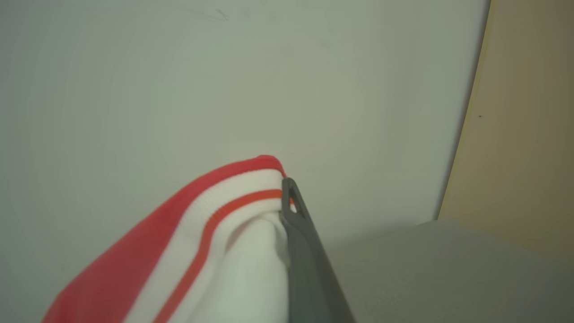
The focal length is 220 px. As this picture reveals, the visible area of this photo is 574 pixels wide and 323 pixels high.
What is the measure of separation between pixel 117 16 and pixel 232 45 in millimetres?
158

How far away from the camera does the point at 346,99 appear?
474mm

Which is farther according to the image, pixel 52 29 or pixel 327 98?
pixel 327 98

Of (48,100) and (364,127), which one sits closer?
(48,100)

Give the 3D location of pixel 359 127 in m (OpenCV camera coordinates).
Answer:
(0.174, -0.121, 0.513)

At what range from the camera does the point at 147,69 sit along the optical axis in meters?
0.315

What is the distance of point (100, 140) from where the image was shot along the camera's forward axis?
0.320 metres

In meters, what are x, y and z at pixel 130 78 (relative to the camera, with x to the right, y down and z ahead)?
(-0.229, -0.146, 0.312)

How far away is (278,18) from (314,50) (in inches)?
3.37

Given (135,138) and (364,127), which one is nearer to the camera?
(135,138)

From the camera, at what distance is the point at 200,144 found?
0.378 metres

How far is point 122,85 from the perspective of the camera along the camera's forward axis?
31.0 centimetres

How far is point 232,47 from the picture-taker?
0.352 meters

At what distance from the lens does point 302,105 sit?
43.4 centimetres

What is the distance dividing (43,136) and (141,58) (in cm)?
17.5

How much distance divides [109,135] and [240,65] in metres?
0.234

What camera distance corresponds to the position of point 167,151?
0.361 m

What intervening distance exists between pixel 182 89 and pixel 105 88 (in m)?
0.105

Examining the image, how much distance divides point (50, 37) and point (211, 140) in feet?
0.794

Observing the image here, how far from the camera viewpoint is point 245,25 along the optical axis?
347 mm

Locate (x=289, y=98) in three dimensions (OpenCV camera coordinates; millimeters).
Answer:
(7, -153, 420)
